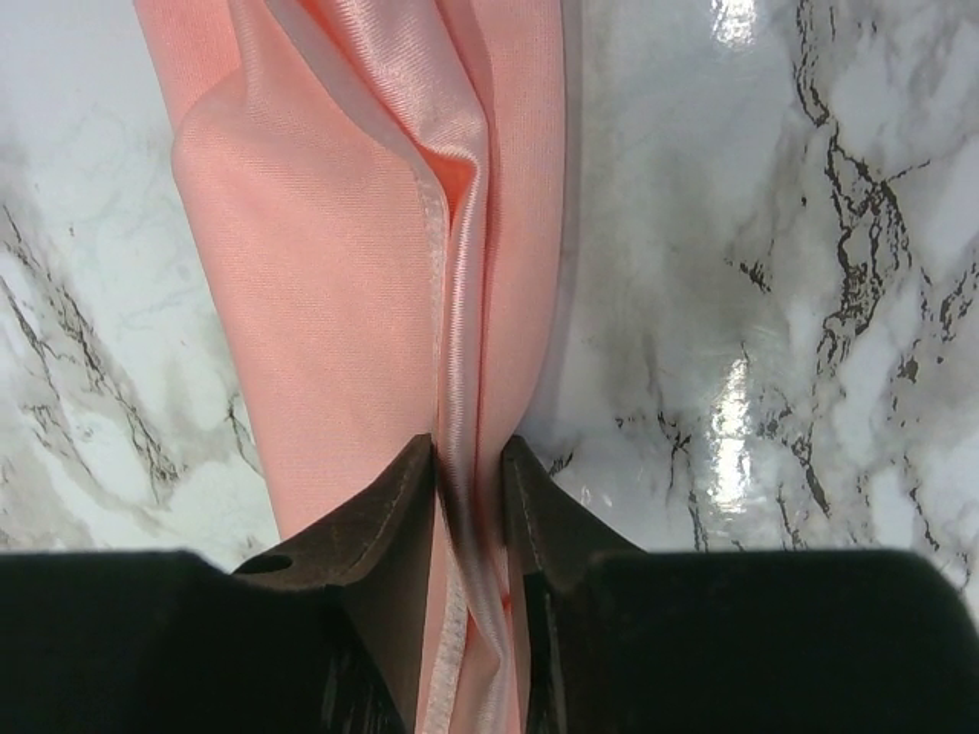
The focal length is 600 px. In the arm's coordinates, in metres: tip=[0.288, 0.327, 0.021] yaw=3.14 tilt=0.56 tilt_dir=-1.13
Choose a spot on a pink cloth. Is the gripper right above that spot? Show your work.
Pink cloth: pixel (369, 149)
Where the gripper would land: (469, 449)
Gap right in the picture ~ -0.018 m
Gap up in the picture ~ 0.070 m
Picture right, in the arm's axes = (cos(yaw), sin(yaw)) = (cos(3.14), sin(3.14)) = (-1.000, 0.002)
Picture up, in the arm's axes = (-sin(yaw), cos(yaw)) = (-0.002, -1.000)
Move = gap right * picture right + gap up * picture up = -0.018 * (-1.000, 0.002) + 0.070 * (-0.002, -1.000) = (0.018, -0.070) m
New position = tip + move = (0.288, 0.327) + (0.018, -0.070) = (0.306, 0.257) m
Length of the move = sqrt(0.018**2 + (-0.070)**2) = 0.072 m
Lined up (within 0.02 m)? 0.072 >= 0.02, so no
